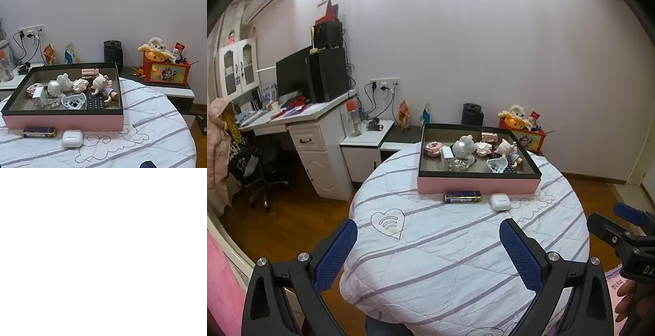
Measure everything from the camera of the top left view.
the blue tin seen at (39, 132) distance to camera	0.329m.
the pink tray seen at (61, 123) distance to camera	0.338m.
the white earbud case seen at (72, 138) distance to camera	0.311m.
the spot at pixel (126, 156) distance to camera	0.289m.
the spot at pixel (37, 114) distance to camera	0.327m.
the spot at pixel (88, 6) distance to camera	1.136m.
